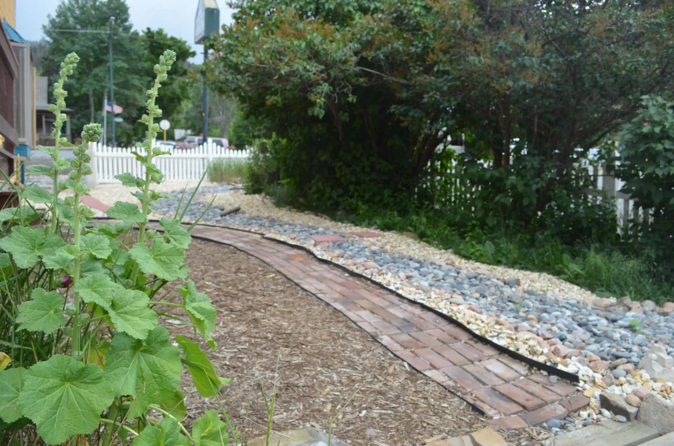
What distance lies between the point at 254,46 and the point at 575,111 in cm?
353

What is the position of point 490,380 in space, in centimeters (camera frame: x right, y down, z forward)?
(77, 79, 284)

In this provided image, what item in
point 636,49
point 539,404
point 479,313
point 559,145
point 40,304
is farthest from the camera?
point 559,145

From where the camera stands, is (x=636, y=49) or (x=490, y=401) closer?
(x=490, y=401)

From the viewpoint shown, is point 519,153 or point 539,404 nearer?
point 539,404

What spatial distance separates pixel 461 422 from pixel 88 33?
3962 cm

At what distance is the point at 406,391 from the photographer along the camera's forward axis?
269 centimetres

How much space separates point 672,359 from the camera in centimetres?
299

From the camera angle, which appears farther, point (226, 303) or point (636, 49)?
point (636, 49)

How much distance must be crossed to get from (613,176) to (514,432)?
12.5 ft

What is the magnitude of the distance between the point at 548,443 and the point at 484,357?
2.67ft

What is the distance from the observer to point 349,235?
6.17 metres

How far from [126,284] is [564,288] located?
3.67m

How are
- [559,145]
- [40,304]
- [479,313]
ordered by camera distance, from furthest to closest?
[559,145], [479,313], [40,304]

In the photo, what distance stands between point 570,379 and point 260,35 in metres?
5.59

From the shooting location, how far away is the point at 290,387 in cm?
264

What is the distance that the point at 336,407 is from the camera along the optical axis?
2.50 meters

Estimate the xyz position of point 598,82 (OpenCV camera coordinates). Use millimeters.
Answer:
(2349, -1259, 5070)

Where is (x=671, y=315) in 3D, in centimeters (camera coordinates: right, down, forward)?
(225, 62, 380)

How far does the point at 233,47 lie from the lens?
23.8ft

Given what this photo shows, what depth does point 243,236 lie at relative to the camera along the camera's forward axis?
6.15 m

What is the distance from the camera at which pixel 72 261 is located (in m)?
1.45

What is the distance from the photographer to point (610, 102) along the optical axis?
5.14 meters
